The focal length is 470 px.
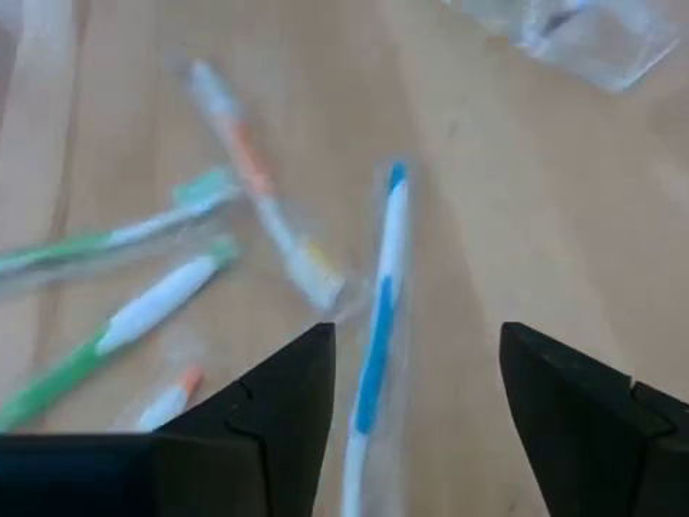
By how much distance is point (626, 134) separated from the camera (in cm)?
21.1

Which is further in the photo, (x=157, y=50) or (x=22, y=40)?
(x=22, y=40)

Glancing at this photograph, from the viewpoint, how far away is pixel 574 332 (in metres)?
0.177

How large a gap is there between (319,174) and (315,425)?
6.39 inches

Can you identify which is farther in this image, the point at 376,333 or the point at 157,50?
the point at 157,50

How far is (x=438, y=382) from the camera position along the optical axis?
17.8cm

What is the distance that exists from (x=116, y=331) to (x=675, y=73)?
0.292 metres

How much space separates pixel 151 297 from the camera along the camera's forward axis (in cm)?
21.4

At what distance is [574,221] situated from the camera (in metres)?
0.197

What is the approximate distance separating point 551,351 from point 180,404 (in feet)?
0.508

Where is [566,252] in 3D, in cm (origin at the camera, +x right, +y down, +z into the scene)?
(9.4, -0.3, 19.2)

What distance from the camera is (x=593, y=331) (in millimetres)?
176

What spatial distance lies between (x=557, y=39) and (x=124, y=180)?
0.242 m

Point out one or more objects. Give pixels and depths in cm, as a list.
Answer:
- wrapped blue-and-white toothbrush [381,310]: 19.4 cm
- orange-and-white toothbrush [256,181]: 23.5 cm

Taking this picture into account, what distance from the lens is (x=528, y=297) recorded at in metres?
0.186

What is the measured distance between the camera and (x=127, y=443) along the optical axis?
0.119 ft

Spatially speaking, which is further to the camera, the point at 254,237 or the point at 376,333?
the point at 254,237

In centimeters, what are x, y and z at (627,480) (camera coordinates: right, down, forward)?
(3.8, 3.0, 6.0)
